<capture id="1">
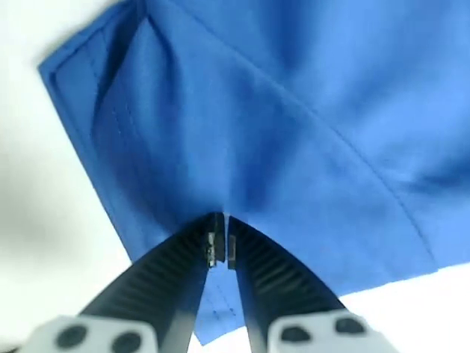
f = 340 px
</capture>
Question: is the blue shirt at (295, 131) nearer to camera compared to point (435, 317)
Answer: Yes

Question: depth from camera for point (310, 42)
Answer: 11.0cm

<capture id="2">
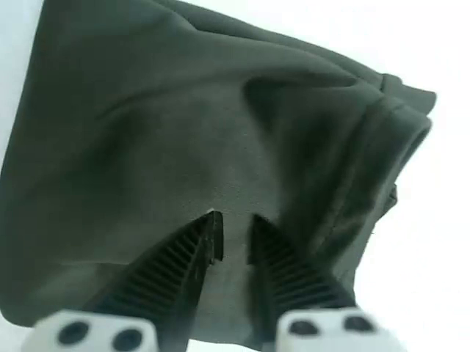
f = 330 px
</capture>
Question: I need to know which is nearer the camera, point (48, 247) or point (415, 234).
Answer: Point (48, 247)

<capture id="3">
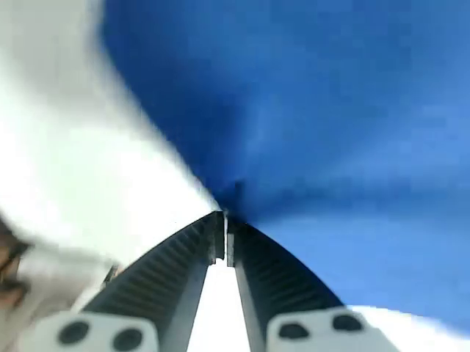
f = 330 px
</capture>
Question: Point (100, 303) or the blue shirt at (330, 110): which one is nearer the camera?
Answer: Point (100, 303)

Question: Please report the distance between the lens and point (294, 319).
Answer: 7.5cm

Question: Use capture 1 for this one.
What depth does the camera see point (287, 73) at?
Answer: 11.6cm

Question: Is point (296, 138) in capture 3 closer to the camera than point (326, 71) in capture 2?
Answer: Yes

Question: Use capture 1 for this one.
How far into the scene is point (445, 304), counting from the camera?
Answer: 15.8cm

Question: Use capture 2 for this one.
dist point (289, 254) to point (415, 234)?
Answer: 11.6cm

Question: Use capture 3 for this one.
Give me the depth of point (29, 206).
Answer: 19.6cm

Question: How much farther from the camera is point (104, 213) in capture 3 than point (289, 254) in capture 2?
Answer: 7.9cm

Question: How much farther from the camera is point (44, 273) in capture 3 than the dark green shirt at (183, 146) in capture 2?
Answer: 5.2cm

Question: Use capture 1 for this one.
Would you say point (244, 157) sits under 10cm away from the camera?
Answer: No

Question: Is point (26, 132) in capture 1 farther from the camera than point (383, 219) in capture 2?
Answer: No

